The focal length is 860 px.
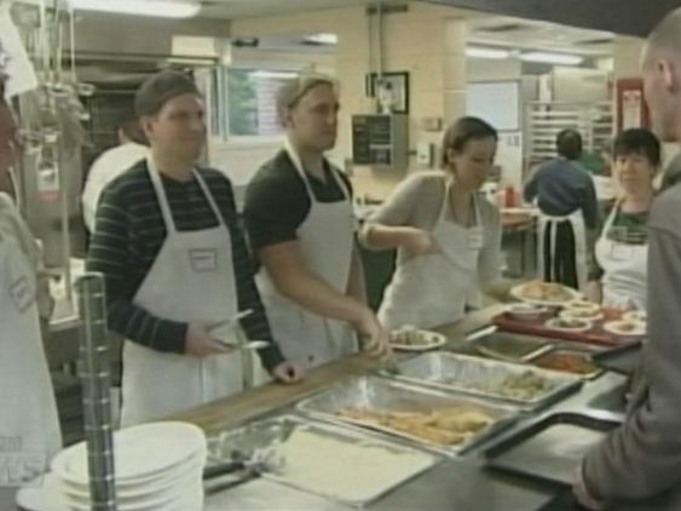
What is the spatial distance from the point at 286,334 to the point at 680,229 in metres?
1.41

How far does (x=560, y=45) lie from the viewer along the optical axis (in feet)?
30.9

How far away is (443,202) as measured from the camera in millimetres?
2948

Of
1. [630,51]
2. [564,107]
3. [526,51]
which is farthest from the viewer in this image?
[526,51]

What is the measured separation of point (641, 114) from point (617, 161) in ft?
8.26

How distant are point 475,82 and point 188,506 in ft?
29.8

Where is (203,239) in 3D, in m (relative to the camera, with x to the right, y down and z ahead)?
(-0.33, -0.04, 2.10)

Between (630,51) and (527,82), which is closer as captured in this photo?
(630,51)

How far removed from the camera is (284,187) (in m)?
2.28

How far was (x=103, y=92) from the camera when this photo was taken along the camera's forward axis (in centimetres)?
502

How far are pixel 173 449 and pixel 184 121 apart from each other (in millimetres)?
1002

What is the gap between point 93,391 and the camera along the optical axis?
78 cm

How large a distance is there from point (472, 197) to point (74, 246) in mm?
2025

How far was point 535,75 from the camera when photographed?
11139mm

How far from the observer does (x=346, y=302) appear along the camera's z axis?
2180 millimetres

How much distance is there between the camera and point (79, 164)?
3908mm

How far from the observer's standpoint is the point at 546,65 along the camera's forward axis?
11.8m

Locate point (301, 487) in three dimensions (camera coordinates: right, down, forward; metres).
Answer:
(-0.07, 0.39, 1.45)

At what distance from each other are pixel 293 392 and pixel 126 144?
264cm

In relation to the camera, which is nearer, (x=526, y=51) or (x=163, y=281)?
(x=163, y=281)

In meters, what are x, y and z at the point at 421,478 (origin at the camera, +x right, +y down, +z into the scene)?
(0.14, 0.39, 1.48)

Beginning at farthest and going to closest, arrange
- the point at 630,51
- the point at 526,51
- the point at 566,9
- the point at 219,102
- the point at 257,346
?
the point at 526,51
the point at 219,102
the point at 630,51
the point at 257,346
the point at 566,9
